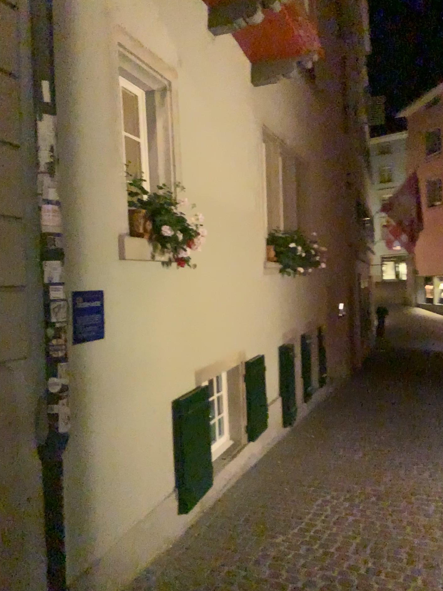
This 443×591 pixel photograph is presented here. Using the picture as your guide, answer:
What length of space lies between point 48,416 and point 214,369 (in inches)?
88.4

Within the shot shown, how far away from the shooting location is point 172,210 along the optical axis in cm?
323

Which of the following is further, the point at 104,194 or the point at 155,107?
the point at 155,107

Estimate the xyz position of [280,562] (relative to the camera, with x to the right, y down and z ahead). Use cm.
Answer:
(38, 171, 324)

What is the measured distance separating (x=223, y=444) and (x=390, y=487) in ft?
5.04

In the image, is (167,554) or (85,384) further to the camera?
(167,554)

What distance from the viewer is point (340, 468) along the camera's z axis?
16.2 ft

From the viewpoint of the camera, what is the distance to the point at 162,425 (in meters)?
3.45

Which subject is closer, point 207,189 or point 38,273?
point 38,273

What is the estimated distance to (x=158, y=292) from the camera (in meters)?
3.41

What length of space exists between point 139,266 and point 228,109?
236 centimetres

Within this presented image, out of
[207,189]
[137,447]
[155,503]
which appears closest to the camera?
[137,447]

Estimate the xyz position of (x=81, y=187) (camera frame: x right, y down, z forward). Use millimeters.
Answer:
(-752, -580, 2673)

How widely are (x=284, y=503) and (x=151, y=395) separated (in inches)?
65.7

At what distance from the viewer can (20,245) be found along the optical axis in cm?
223

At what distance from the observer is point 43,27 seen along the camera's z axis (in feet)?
7.72

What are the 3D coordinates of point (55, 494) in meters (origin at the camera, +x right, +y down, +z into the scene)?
(-0.80, 0.96, 2.42)

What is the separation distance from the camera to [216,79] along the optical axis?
4512mm

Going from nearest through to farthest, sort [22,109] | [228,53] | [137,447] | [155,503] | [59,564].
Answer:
[22,109]
[59,564]
[137,447]
[155,503]
[228,53]

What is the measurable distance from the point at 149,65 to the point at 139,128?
47cm

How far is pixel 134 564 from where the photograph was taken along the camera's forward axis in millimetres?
3042

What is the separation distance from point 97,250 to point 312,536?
98.7 inches

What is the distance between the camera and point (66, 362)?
2.45 metres
